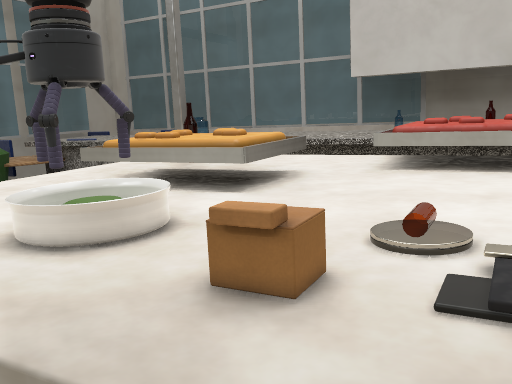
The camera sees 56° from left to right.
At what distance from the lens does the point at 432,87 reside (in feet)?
17.573

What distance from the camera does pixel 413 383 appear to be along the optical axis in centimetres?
44.0

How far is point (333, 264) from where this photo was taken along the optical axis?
2.553 feet

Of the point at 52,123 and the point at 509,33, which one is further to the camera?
the point at 509,33

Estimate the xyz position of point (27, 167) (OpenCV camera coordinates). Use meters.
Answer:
(-3.056, -0.328, 6.379)

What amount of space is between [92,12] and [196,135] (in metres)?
6.323

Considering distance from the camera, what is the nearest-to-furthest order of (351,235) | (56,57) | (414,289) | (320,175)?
(56,57) → (414,289) → (351,235) → (320,175)

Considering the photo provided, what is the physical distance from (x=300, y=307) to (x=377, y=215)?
0.540m

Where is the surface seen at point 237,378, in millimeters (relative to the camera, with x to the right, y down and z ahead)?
(-18, 181, 462)

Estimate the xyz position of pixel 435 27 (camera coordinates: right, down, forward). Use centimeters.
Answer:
(168.0, -153.9, 446.3)

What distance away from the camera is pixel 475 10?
4.282 m

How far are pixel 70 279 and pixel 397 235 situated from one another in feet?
1.847

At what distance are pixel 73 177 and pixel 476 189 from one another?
1581mm

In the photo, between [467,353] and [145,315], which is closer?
[467,353]

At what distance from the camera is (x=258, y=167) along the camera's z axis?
82.62 inches

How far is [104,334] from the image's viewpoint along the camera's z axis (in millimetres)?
568

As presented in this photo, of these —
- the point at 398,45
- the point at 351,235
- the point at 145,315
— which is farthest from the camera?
the point at 398,45

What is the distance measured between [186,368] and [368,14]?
189.70 inches

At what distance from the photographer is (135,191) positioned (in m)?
1.252

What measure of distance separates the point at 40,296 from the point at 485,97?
17.554 feet

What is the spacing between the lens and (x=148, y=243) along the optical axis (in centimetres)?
95.7

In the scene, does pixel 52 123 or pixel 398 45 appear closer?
pixel 52 123

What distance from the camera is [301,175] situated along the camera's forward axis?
179.4 cm
